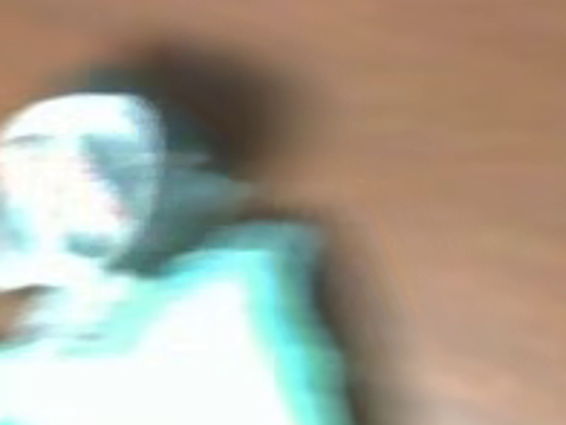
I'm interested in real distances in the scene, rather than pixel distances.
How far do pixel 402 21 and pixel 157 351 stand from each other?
0.372 feet

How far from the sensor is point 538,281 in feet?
0.810

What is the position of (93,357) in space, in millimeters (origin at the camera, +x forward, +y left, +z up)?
(267, 53, -41)

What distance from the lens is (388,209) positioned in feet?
0.871

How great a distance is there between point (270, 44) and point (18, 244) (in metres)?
0.094

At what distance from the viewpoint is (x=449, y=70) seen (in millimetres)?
261

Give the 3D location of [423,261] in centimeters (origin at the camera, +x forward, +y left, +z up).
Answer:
(26.0, -4.0, -1.4)

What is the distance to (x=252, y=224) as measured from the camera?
28.2 cm

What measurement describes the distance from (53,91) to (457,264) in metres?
0.144

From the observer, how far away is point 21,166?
11.20 inches

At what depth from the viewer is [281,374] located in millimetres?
247

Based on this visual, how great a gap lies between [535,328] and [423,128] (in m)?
0.063

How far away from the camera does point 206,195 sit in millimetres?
277

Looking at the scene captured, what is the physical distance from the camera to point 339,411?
26.7 cm

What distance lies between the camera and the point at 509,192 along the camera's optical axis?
9.91 inches

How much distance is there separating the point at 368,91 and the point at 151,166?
6.5 cm

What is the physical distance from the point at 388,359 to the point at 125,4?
13.8cm

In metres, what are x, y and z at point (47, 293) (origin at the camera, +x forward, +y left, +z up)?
(0.280, 0.068, -0.024)
